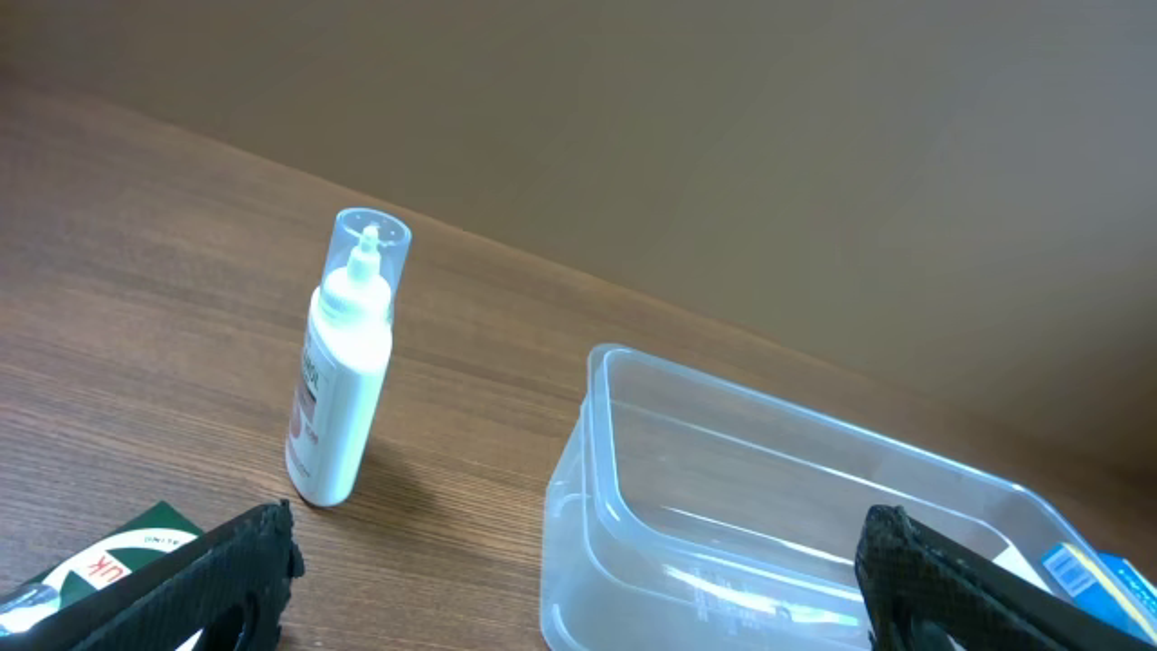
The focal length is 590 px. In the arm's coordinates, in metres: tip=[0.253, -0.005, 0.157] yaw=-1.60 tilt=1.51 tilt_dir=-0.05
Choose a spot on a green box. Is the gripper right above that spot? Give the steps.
Green box: pixel (109, 554)
Going straight down, the gripper lands: below the picture
Offset right in the picture ≈ -0.115 m
Offset up in the picture ≈ 0.071 m
Picture right, in the arm's axes = (cos(yaw), sin(yaw)) = (cos(-1.60), sin(-1.60)) = (-0.029, -1.000)
Picture up, in the arm's axes = (-sin(yaw), cos(yaw)) = (1.000, -0.029)
Move = offset right · picture right + offset up · picture up = -0.115 · (-0.029, -1.000) + 0.071 · (1.000, -0.029) = (0.074, 0.113) m
New position = tip + move = (0.253, -0.005) + (0.074, 0.113) = (0.327, 0.108) m
Length of the move = √(0.074² + 0.113²) = 0.135 m
Lined up (within 0.02 m)? 0.135 ≥ 0.02, so no
